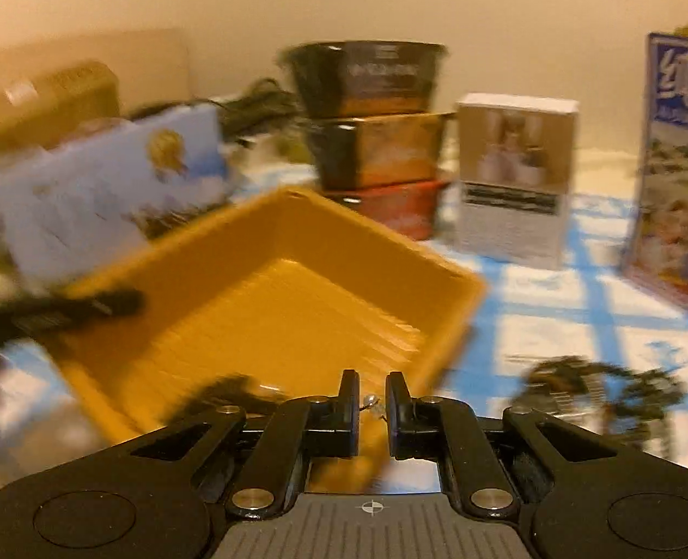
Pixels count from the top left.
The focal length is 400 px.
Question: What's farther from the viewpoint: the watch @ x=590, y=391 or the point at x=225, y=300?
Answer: My answer is the point at x=225, y=300.

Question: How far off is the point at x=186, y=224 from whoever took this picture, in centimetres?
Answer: Approximately 45.3 cm.

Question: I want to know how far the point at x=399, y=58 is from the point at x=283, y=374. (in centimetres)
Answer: About 35.3 cm.

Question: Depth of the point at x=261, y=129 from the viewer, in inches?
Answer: The camera is 40.7 in from the point at x=261, y=129.

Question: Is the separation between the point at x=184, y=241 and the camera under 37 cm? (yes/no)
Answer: Yes

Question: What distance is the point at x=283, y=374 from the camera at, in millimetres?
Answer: About 292 mm.

